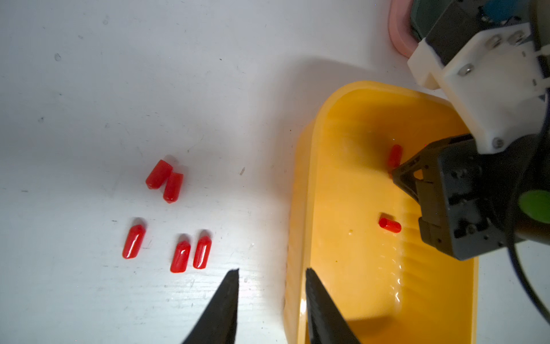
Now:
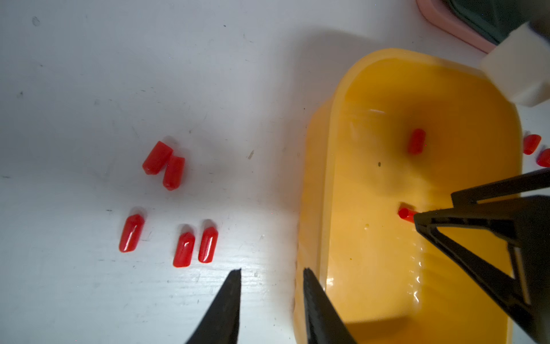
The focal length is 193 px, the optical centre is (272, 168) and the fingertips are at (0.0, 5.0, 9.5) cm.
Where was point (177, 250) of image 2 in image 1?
[174, 257]
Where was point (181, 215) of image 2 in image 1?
[179, 225]
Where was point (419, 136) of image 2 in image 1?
[397, 152]
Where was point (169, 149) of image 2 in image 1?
[169, 166]
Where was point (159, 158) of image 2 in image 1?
[160, 175]
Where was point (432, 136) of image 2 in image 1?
[409, 151]
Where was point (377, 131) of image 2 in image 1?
[357, 146]
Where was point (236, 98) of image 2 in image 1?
[230, 121]
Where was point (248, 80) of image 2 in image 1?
[240, 105]
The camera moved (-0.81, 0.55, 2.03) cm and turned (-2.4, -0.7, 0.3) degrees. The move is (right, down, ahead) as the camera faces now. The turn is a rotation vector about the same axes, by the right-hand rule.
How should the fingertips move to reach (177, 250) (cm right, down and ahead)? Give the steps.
In image 1: (174, 257)
Lens distortion: small
Corrected for the turn = (174, 257) rotated by (2.4, 0.7, -0.3) degrees = (179, 247)
Disparity in y = 247 - 250 = -3 px, too small to triangulate
Depth by eye ~ 14.7 cm
Right of the camera ~ -7.2 cm
Down from the camera ~ 5.9 cm
Offset = (right, down, depth) - fingertips = (-7.2, 5.9, 14.7) - (0.0, 5.0, 9.5) = (-7.2, 0.9, 5.2) cm
Between the fingers? no
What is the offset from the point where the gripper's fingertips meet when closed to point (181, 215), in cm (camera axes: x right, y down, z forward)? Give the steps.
In image 1: (179, 225)
Lens distortion: small
Corrected for the turn = (179, 225) rotated by (2.4, 0.7, -0.3) degrees = (183, 216)
Disparity in x = 183 - 181 = 2 px, too small to triangulate
Depth by eye ~ 15.3 cm
Right of the camera ~ -7.2 cm
Down from the camera ~ 3.5 cm
Offset = (right, down, depth) - fingertips = (-7.2, 3.5, 15.3) - (0.0, 5.0, 9.5) = (-7.2, -1.5, 5.8) cm
Between the fingers? no
